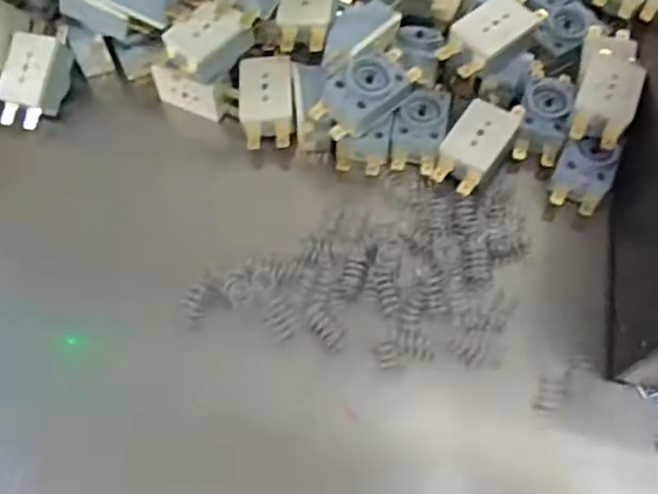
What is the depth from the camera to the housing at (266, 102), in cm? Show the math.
Edges: (274, 56), (278, 148)
Physical span parallel to the image plane: about 4.8 cm
Apparent span = sqrt((278 - 274)^2 + (148 - 56)^2) = 92 px
Focal length: about 660 px
Distance = focal length * physical span / apparent span = 660 * 4.8 / 92 = 34.4 cm
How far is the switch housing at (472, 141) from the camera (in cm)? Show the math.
Edges: (520, 106), (460, 194)
Physical span parallel to the image plane: about 5.4 cm
Apparent span = sqrt((520 - 460)^2 + (194 - 106)^2) = 107 px
Distance = focal length * physical span / apparent span = 660 * 5.4 / 107 = 33.3 cm
